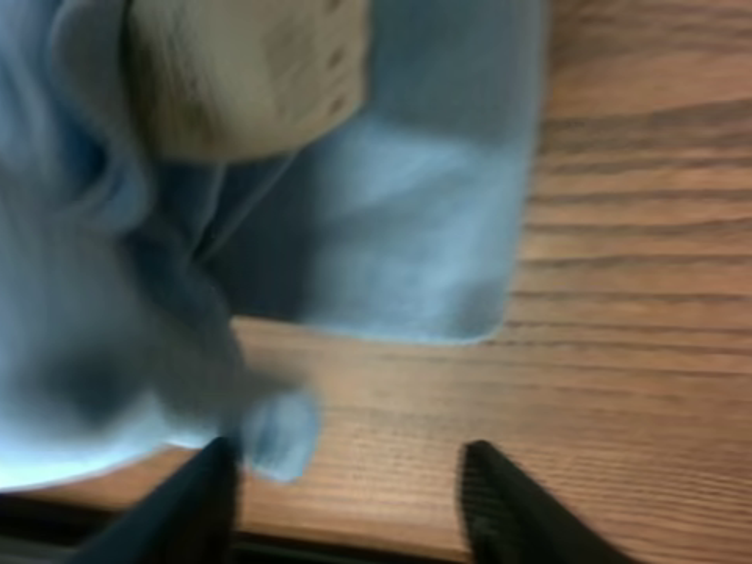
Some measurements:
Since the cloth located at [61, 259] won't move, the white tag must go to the left in the image to meet it.
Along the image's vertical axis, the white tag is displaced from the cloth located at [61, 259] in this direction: up.
